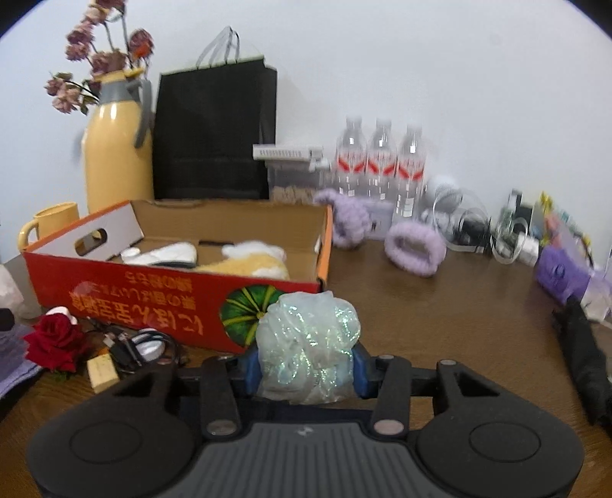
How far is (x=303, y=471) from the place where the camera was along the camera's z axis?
1.71 inches

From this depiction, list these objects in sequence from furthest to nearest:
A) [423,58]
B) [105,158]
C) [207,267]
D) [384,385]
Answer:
[423,58] > [105,158] > [207,267] > [384,385]

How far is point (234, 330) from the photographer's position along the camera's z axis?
19.8 centimetres

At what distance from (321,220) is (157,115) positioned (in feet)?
1.474

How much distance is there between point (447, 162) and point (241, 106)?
1.482 feet

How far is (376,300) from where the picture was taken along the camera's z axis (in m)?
0.307

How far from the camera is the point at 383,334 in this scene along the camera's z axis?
253 millimetres

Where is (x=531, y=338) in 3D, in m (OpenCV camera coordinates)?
(0.256, 0.071, 0.243)

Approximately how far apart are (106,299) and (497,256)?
0.622 m

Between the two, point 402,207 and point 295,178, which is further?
point 402,207

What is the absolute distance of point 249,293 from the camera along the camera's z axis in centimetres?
18.2

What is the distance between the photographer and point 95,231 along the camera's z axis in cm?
32.2

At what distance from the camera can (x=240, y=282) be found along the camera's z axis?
179 millimetres

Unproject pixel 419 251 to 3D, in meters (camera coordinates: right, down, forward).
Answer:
(0.156, -0.034, 0.370)

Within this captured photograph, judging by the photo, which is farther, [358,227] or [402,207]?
[402,207]

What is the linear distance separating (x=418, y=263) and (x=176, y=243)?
36.3 cm

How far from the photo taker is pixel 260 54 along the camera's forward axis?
0.493 meters

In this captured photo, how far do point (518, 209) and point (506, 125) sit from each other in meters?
0.205

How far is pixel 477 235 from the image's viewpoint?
51.9cm

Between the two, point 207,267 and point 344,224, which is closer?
point 207,267

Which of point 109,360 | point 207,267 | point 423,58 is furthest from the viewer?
point 423,58

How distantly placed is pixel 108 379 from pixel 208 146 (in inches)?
18.86

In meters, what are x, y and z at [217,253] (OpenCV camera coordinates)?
(-0.127, -0.033, 0.388)
